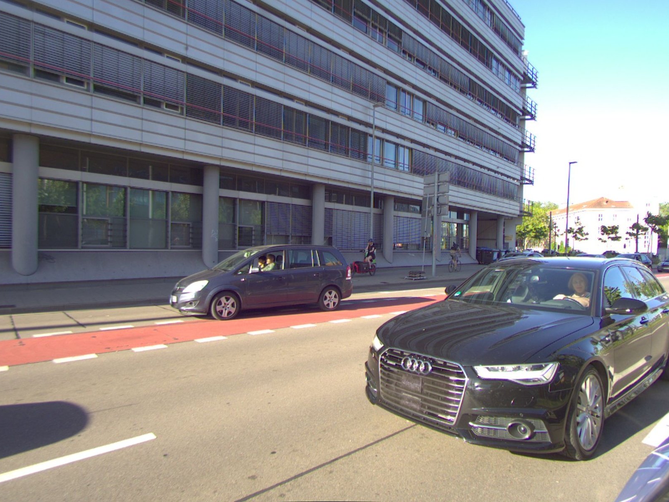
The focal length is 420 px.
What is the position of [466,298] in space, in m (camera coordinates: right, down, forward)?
(1.40, 0.48, 4.44)

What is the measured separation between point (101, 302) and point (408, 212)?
66.2 ft

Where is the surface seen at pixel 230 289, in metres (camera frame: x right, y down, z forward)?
(-2.26, 0.81, 9.01)

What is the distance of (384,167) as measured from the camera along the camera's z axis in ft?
76.8

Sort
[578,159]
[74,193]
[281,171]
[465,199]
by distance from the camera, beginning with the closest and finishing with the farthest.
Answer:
[74,193] → [281,171] → [465,199] → [578,159]

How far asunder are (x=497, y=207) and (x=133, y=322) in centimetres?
3280

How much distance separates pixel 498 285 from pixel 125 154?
44.9 ft

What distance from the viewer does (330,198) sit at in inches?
872

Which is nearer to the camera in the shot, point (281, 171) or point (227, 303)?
point (227, 303)

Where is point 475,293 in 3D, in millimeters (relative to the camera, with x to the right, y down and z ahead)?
(1679, 489, 4945)

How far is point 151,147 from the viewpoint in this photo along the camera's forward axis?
14.0 meters

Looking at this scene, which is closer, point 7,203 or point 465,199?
point 7,203

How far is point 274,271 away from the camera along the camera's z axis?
9548mm

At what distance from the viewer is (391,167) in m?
23.9

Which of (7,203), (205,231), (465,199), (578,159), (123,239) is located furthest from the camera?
(578,159)

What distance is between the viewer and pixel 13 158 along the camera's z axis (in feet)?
38.8

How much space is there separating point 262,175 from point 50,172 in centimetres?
821

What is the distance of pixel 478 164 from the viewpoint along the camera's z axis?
3242 centimetres

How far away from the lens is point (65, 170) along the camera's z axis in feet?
42.9

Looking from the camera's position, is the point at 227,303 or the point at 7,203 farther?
the point at 7,203

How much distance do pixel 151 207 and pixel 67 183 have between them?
2785mm

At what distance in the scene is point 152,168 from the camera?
15.3 metres

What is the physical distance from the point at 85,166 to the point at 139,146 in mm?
1877
